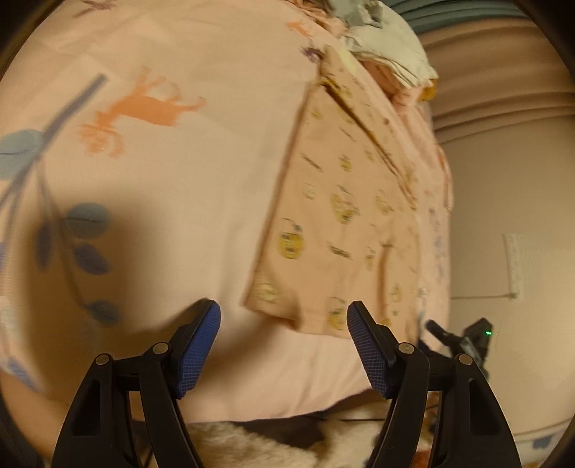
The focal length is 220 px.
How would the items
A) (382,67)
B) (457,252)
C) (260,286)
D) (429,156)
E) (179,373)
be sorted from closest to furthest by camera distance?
1. (179,373)
2. (260,286)
3. (382,67)
4. (429,156)
5. (457,252)

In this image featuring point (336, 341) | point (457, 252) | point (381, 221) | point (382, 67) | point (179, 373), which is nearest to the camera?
point (179, 373)

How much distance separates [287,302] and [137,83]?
0.587 feet

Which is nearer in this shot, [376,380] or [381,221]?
[376,380]

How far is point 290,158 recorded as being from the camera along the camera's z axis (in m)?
0.17

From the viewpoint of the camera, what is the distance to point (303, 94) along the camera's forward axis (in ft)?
0.69

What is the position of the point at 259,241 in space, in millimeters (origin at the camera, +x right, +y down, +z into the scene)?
(-17, -3, 140)

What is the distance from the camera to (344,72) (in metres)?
0.29

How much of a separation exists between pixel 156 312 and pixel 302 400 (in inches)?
5.24

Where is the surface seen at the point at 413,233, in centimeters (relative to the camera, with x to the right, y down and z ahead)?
(25.8, -2.6, 39.8)

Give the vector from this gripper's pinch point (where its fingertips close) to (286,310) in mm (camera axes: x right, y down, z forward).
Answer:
(0, 7, 13)

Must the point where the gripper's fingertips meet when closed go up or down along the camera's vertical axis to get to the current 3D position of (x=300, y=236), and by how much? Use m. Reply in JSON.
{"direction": "up", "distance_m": 0.042}

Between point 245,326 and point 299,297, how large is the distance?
0.04 m

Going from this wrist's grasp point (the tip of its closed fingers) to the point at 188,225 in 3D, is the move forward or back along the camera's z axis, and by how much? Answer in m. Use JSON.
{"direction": "back", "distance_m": 0.021}

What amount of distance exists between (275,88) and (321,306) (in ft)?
0.67

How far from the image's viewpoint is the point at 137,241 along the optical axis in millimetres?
89

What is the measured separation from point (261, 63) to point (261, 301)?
22.6 cm

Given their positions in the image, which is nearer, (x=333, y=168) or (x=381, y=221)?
(x=333, y=168)

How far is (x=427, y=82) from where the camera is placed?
41.9cm

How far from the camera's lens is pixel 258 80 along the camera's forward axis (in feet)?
0.54

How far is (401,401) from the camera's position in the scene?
0.155 feet

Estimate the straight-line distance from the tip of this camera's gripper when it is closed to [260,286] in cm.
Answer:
1.9

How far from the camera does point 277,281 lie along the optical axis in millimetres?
142

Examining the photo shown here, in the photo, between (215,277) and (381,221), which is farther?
(381,221)

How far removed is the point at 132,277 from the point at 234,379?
83 mm

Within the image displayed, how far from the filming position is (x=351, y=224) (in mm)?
218

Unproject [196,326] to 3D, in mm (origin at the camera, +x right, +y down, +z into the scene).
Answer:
(-39, 34, 85)
